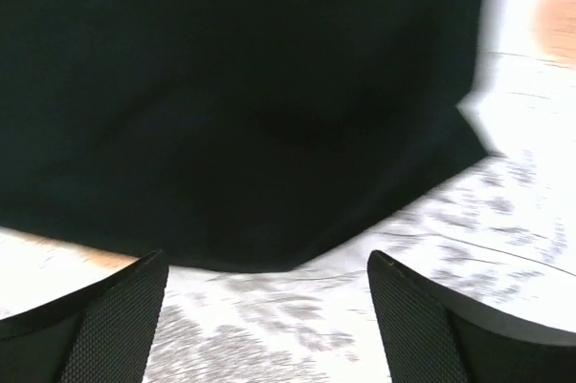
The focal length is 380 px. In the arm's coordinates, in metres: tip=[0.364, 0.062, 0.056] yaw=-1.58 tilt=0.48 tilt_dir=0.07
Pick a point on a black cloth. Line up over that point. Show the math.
Black cloth: at (230, 124)
Going straight down, the gripper lands at: (271, 215)
Offset right in the image ≈ -0.019 m
Offset up in the image ≈ 0.045 m
Image right, in the arm's axes = (cos(yaw), sin(yaw)) = (cos(-1.58), sin(-1.58)) = (-0.009, -1.000)
Image up, in the arm's axes = (-sin(yaw), cos(yaw)) = (1.000, -0.009)
Move = offset right * image right + offset up * image up = -0.019 * (-0.009, -1.000) + 0.045 * (1.000, -0.009) = (0.045, 0.019) m
Target = tip + move = (0.364, 0.062) + (0.045, 0.019) = (0.409, 0.081) m
Length of the move = sqrt(0.045^2 + 0.019^2) = 0.049 m
Lined up already (within 0.02 m)? 0.049 >= 0.02, so no
